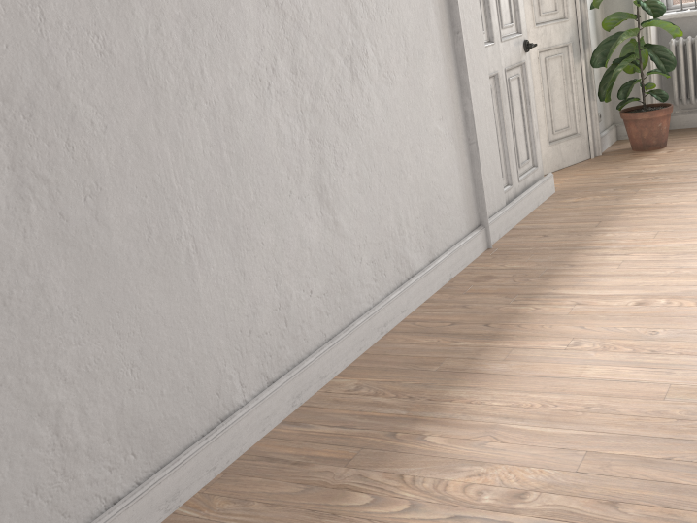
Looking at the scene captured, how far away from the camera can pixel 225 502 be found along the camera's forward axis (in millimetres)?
2643

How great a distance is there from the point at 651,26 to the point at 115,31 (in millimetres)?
5421

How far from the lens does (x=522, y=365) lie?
3200mm

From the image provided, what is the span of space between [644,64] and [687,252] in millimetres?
3077

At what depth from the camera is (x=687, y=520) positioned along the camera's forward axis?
2.13 m

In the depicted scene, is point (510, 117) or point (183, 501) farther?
point (510, 117)

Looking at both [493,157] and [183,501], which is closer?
[183,501]

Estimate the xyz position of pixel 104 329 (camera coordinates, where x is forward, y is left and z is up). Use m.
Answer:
(2.46, 0.69, -0.19)

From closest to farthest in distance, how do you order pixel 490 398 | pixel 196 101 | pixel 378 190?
1. pixel 196 101
2. pixel 490 398
3. pixel 378 190

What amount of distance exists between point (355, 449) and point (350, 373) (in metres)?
0.65

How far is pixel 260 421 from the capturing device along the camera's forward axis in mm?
3015

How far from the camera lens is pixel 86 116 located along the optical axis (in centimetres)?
242

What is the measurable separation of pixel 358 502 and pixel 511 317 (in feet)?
4.73

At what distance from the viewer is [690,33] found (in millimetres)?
6893

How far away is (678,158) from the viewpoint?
20.0 feet

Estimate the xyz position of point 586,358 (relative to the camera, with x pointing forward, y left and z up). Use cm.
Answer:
(315, -88, -36)

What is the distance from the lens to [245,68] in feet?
9.89

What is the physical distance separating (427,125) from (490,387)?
5.26ft

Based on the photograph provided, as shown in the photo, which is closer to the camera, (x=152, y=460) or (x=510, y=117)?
(x=152, y=460)

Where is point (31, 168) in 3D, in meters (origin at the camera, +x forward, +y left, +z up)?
(2.26, 0.82, 0.24)

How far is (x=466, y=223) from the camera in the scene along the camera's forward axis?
181 inches

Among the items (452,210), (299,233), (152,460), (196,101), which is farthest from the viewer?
(452,210)

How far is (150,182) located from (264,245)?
0.58 meters
